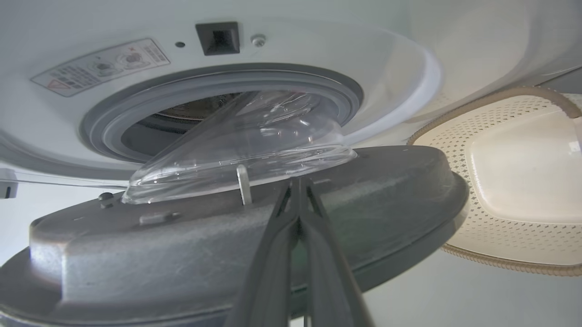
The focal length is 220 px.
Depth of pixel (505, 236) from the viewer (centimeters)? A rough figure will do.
37 cm
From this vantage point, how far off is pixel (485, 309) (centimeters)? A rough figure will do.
42 cm
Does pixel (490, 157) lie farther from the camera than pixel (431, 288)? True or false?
false
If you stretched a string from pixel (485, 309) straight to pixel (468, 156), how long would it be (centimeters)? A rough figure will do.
30 cm
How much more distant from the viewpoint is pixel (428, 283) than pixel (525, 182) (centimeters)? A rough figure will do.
21 cm
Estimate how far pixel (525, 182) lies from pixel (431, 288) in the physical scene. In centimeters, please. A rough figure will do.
35 cm
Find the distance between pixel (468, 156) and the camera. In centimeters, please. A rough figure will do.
40 cm
